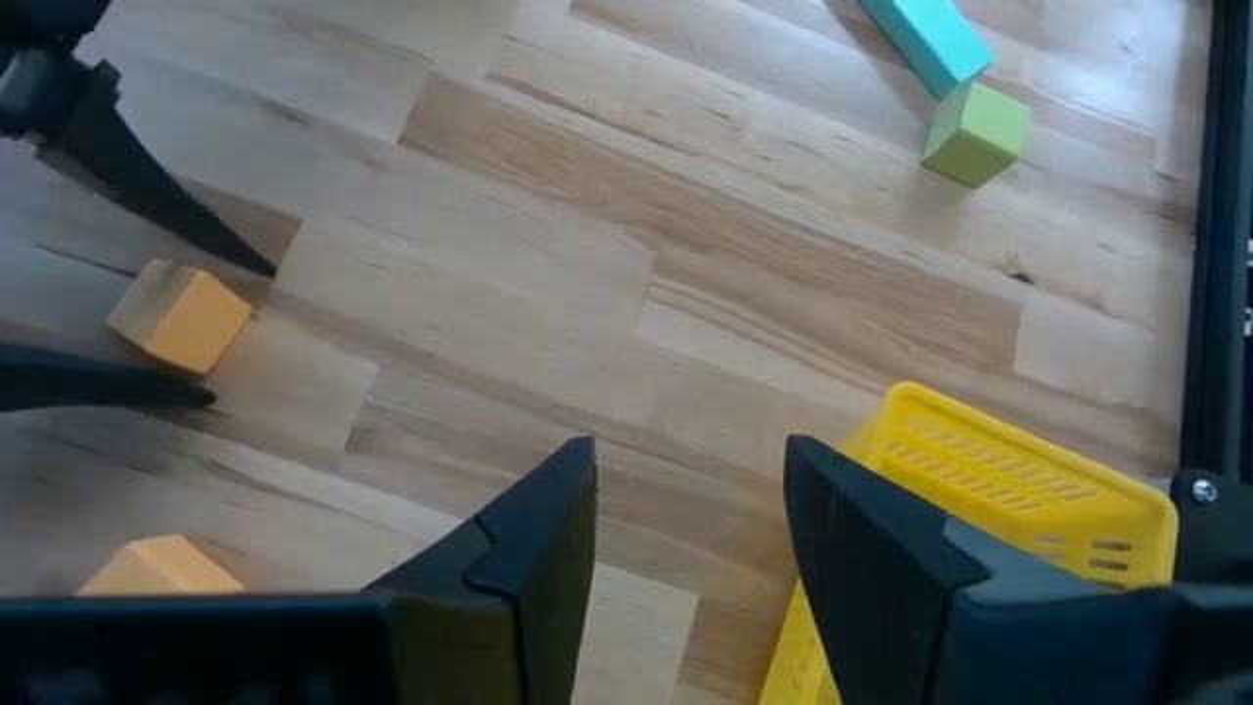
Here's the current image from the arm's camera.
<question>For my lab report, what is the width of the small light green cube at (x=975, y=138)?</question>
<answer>0.041 m</answer>
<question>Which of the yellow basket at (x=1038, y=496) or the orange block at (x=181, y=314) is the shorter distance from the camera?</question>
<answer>the orange block</answer>
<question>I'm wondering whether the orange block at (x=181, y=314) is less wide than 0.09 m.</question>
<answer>yep</answer>
